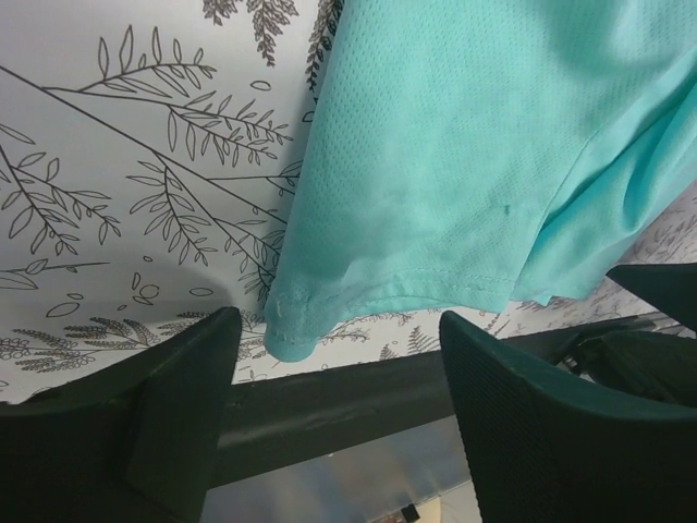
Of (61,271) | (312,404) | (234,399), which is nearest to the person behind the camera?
(61,271)

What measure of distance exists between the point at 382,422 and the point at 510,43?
0.925 feet

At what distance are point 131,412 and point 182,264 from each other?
6.2 centimetres

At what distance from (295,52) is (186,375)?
0.080 metres

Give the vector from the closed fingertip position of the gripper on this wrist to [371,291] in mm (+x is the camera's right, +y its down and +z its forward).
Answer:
(14, -8, 20)

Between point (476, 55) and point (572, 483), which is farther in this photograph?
point (476, 55)

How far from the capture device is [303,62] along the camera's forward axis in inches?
4.02

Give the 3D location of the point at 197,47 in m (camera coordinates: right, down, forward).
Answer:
(-0.030, -0.046, 0.090)

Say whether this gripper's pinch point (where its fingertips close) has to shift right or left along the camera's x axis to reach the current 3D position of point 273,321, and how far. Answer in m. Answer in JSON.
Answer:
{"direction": "left", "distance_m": 0.021}

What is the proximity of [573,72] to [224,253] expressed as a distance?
12.6 cm

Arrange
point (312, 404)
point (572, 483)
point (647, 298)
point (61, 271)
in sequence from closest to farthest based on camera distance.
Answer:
point (572, 483) → point (61, 271) → point (312, 404) → point (647, 298)

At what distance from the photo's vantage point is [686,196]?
0.279m

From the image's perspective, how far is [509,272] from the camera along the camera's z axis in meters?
0.186

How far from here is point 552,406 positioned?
6.9 centimetres

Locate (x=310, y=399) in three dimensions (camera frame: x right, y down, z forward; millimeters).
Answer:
(-17, 76, 243)

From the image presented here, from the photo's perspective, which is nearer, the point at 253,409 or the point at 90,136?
the point at 90,136

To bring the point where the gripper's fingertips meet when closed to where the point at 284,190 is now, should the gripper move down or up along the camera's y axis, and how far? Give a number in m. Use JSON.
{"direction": "up", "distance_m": 0.040}

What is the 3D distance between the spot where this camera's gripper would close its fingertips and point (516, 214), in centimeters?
8.6

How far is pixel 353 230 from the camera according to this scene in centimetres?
13.8

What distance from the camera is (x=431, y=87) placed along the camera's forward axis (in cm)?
12.2

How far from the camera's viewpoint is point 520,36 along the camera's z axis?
4.70 inches

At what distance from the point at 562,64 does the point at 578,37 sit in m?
0.011

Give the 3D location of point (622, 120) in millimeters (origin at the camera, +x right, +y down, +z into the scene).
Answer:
(120, -62, 179)

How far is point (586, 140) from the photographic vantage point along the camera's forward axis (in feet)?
0.531

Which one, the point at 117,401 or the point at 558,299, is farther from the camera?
the point at 558,299

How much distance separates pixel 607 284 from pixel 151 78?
1.191ft

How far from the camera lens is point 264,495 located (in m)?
0.335
